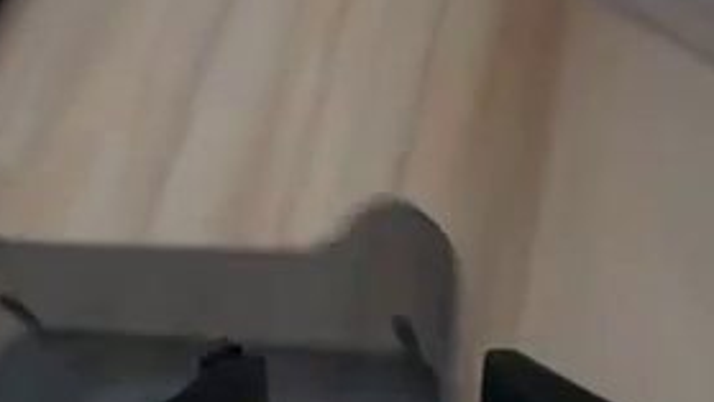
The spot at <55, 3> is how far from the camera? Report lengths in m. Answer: 0.382 metres
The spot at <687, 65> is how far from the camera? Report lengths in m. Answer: 0.285 metres
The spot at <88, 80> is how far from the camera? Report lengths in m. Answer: 0.350 metres
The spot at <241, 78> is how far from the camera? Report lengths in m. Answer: 0.332 metres
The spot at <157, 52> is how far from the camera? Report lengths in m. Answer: 0.350 metres
